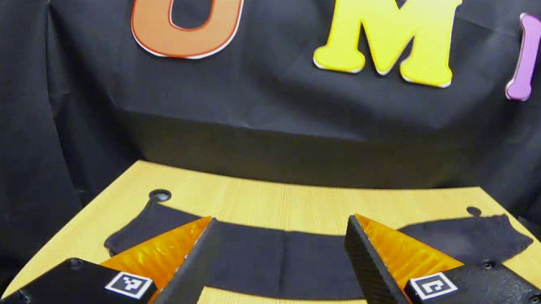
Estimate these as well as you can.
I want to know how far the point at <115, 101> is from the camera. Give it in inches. 22.6
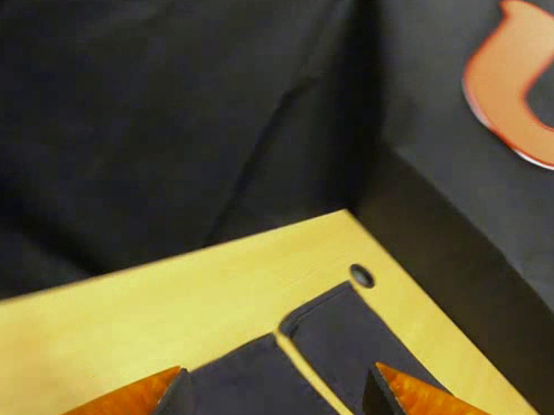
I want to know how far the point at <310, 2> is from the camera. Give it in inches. 21.3
